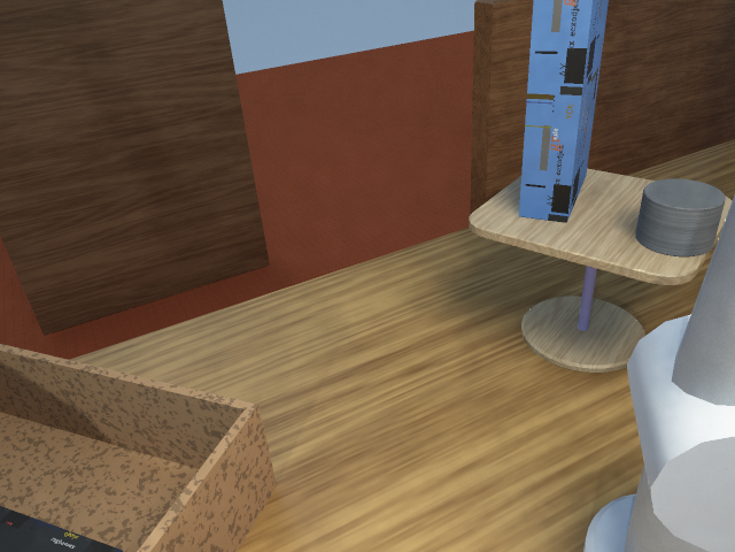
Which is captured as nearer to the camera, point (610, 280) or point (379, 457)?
point (379, 457)

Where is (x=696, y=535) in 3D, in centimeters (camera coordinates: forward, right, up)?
(24.5, 13.3, -10.5)

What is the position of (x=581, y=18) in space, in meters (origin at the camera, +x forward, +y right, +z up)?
(0.375, 0.133, 0.159)

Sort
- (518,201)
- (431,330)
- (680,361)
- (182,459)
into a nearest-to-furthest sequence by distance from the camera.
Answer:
(680,361), (182,459), (518,201), (431,330)

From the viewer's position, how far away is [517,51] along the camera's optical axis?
40.95 inches

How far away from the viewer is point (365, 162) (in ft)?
9.226

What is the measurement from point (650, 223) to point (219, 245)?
1.674m

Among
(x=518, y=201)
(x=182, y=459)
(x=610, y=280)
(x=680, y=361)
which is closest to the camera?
(x=680, y=361)

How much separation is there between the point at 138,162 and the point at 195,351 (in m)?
1.317

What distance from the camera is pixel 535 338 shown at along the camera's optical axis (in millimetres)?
514

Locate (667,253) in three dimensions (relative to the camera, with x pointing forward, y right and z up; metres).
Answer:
(0.398, 0.198, 0.015)

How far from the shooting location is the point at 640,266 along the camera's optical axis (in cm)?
39.0

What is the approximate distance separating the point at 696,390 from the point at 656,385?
0.94 inches

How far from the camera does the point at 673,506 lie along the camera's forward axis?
0.786ft

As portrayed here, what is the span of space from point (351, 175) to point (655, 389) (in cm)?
249.1

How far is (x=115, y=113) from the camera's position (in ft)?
5.315

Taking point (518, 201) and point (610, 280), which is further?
point (610, 280)

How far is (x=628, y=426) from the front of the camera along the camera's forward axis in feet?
1.426

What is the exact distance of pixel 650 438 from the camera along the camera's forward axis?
0.248m

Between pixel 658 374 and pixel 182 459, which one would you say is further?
pixel 182 459

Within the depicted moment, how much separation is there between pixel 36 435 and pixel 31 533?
0.139 meters

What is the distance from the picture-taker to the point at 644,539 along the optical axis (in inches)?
11.36

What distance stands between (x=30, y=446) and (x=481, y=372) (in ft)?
1.158
